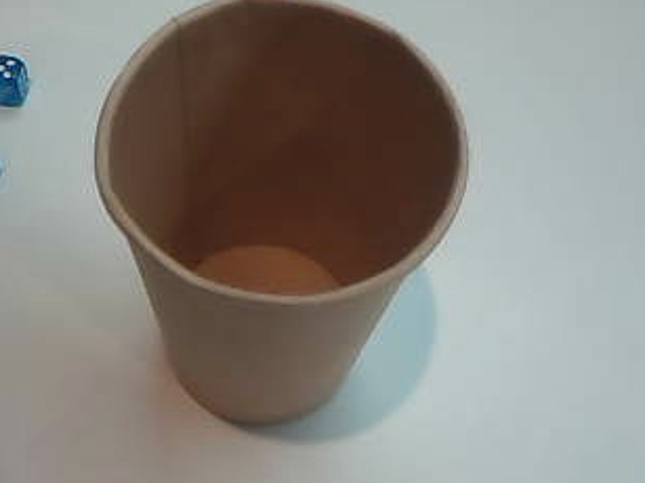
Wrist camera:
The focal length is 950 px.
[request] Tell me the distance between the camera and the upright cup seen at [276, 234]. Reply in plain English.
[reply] Roughly 10.9 in from the viewpoint.
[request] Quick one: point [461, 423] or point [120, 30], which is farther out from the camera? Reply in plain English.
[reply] Point [120, 30], by depth.
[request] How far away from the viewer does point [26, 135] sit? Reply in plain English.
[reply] That's 11.8 in.
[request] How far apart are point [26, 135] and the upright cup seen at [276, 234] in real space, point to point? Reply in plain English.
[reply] Roughly 3.5 in in a straight line.
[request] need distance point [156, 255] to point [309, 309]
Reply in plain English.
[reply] roughly 1.2 in
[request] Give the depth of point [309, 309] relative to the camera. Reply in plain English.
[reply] 7.0 in from the camera.
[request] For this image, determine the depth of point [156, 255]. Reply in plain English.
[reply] Depth: 6.9 in.
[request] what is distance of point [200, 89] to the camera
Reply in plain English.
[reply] I'd estimate 8.7 in.
